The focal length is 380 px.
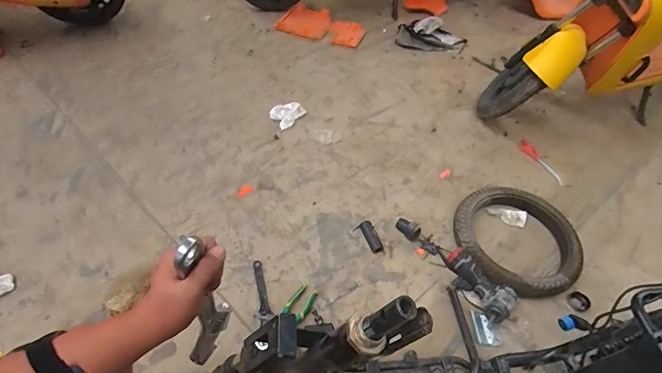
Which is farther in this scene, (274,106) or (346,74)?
(346,74)

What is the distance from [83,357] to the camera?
0.37 metres

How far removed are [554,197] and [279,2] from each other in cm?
159.4

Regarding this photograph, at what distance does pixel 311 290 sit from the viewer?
40.65 inches

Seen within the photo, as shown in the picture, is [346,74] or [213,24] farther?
[213,24]

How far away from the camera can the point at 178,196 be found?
119.5cm

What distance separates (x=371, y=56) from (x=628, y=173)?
43.93 inches

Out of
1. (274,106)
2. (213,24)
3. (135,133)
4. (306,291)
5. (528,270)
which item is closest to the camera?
(306,291)

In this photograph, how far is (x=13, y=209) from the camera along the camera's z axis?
1119 mm

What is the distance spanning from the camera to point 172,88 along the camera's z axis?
152.6cm

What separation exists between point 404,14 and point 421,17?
93 millimetres

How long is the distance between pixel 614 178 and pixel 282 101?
124.9 centimetres

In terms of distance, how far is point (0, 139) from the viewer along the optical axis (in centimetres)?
129.6

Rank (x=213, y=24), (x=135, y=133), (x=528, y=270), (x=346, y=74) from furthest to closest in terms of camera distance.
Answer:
(x=213, y=24) > (x=346, y=74) > (x=135, y=133) > (x=528, y=270)

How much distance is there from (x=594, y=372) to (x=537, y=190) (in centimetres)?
73.4

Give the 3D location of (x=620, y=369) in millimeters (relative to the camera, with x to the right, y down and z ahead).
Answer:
(497, 314, 660)

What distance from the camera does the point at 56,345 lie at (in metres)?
0.38

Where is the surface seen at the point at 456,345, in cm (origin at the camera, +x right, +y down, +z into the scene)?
(32.2, 40.7, 98.3)

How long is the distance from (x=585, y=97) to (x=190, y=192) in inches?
64.10

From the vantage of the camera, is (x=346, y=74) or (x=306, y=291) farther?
(x=346, y=74)

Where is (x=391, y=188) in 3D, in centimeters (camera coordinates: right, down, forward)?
(20.3, 0.8, 128.2)

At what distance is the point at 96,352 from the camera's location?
0.38 meters

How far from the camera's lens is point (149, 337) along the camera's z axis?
1.324 ft
